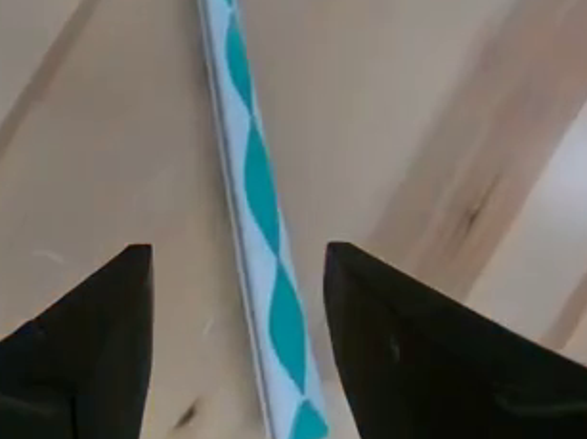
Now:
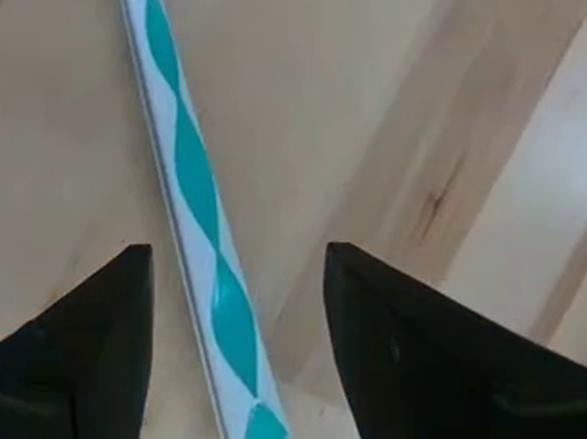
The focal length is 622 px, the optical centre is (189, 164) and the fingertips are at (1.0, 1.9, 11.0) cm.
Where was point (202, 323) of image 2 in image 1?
[258, 325]
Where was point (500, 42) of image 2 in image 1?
[538, 70]
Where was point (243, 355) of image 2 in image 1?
[293, 356]
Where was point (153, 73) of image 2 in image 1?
[230, 93]
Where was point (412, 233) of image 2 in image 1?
[447, 246]
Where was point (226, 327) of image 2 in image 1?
[280, 329]
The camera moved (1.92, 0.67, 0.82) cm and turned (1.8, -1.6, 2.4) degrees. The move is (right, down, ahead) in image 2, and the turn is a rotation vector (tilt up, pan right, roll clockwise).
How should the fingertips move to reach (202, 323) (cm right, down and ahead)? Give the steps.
Match in image 1: (258, 325)
Lens distortion: small
Corrected for the turn = (258, 325) rotated by (-1.8, 1.6, -2.4) degrees = (284, 343)
Parallax in x = 284 − 202 = 82 px
Pixels from centre = 284 − 189 = 95 px
Depth = (focal length × move right − pixels from centre × move ahead) / parallax = (622 × 1.92 − 95 × 0.82) / 82 = (1194.24 − 77.9) / 82 = 1116.34 / 82 = 13.6 cm
Right of the camera = (x − centre x) × depth / focal length = (202 − 189) × 13.6 / 622 = 0.3 cm
Down from the camera = (y − centre y) × depth / focal length = (323 − 164) × 13.6 / 622 = 3.5 cm
From the fingertips = (right, down, depth) − fingertips = (0.3, 3.5, 13.6) − (1.0, 1.9, 11.0) = (-0.7, 1.6, 2.6) cm
Between the fingers? no
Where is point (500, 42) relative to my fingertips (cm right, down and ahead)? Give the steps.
Match in image 1: (538, 70)
Lens distortion: small
Corrected for the turn = (538, 70) rotated by (-1.8, 1.6, -2.4) degrees = (556, 74)
Parallax in x = 556 − 500 = 56 px
Pixels from centre = 556 − 189 = 367 px
Depth = (focal length × move right − pixels from centre × move ahead) / parallax = (622 × 1.92 − 367 × 0.82) / 56 = (1194.24 − 300.94) / 56 = 893.3 / 56 = 16.0 cm
Right of the camera = (x − centre x) × depth / focal length = (500 − 189) × 16.0 / 622 = 8.0 cm
Down from the camera = (y − centre y) × depth / focal length = (42 − 164) × 16.0 / 622 = -3.1 cm
From the fingertips = (right, down, depth) − fingertips = (8.0, -3.1, 16.0) − (1.0, 1.9, 11.0) = (7.0, -5.0, 5.0) cm
Between the fingers? no
